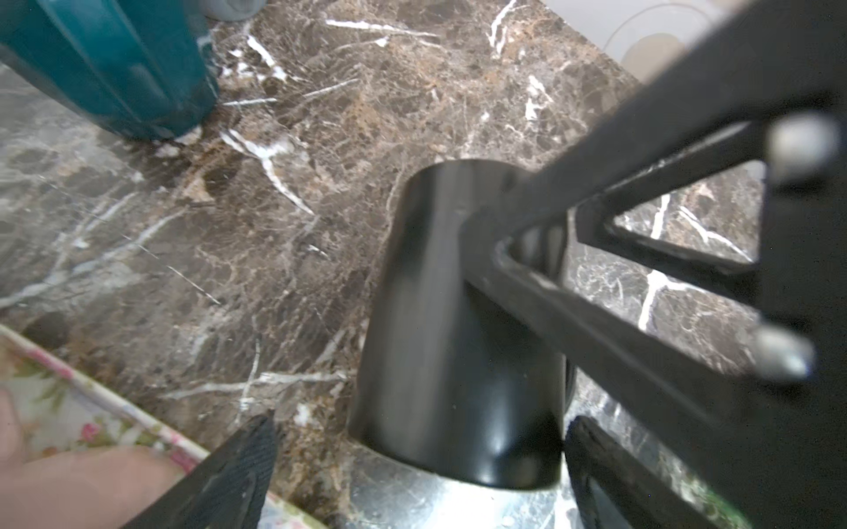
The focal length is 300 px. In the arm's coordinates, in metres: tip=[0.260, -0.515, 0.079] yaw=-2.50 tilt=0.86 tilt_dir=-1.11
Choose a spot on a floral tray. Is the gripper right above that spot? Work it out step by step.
Floral tray: at (72, 414)
Going straight down, the gripper lands at: (420, 431)
Error right in the picture: about -0.135 m
Error up in the picture: about 0.002 m
Picture right, in the arm's axes = (cos(yaw), sin(yaw)) = (cos(-2.50), sin(-2.50)) = (-0.801, -0.598)
Picture up, in the arm's axes = (-sin(yaw), cos(yaw)) = (0.598, -0.801)
Move = error right * picture right + error up * picture up = -0.135 * (-0.801, -0.598) + 0.002 * (0.598, -0.801) = (0.109, 0.079) m
Goal = tip + move = (0.260, -0.515) + (0.109, 0.079) = (0.369, -0.436) m
Length of the move = sqrt(0.109^2 + 0.079^2) = 0.135 m
Lined up (within 0.02 m)? 0.135 >= 0.02, so no
